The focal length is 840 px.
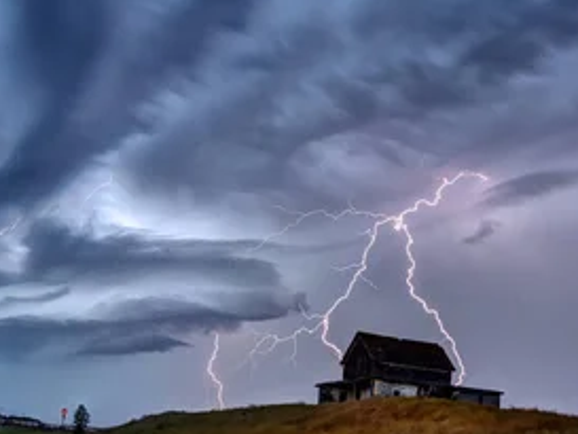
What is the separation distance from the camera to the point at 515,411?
3438cm

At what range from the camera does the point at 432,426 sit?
32.0m

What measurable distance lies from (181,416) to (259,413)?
21287 mm

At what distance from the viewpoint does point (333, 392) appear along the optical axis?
7766 cm

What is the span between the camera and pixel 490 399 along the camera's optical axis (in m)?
69.3

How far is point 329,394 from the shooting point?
7860cm

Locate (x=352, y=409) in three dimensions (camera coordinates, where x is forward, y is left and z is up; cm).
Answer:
(4808, -370, -1100)

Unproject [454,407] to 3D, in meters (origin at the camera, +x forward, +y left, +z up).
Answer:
(40.94, -8.13, -9.42)

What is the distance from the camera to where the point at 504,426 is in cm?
2814

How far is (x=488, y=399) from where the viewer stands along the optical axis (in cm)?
6918

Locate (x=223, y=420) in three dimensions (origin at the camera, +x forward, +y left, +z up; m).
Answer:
(60.62, 4.40, -14.32)

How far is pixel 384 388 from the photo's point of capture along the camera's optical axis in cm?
6967
